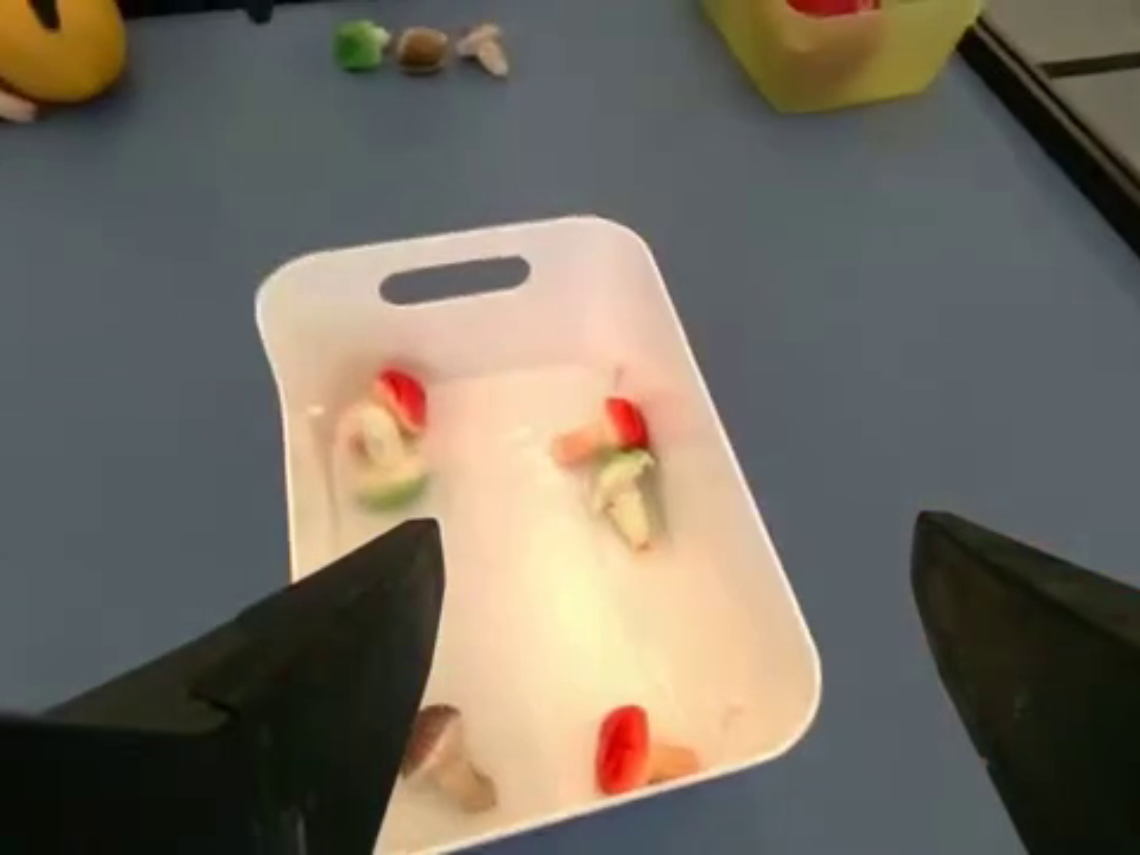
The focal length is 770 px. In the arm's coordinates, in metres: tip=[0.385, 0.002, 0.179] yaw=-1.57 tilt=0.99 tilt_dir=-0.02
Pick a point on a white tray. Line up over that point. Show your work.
White tray: pixel (592, 628)
Spot straight below the gripper: (613, 786)
Gap right in the image ≈ -0.007 m
Gap up in the image ≈ 0.056 m
Image right, in the arm's axes = (cos(yaw), sin(yaw)) = (cos(-1.57), sin(-1.57)) = (0.001, -1.000)
Image up, in the arm's axes = (-sin(yaw), cos(yaw)) = (1.000, 0.001)
Move = gap right · image right + gap up · image up = -0.007 · (0.001, -1.000) + 0.056 · (1.000, 0.001) = (0.056, 0.007) m
Goal = tip + move = (0.385, 0.002) + (0.056, 0.007) = (0.441, 0.009) m
Distance to move = √(0.056² + 0.007²) = 0.056 m
Lined up before the move (within 0.02 m)? 0.056 ≥ 0.02, so no
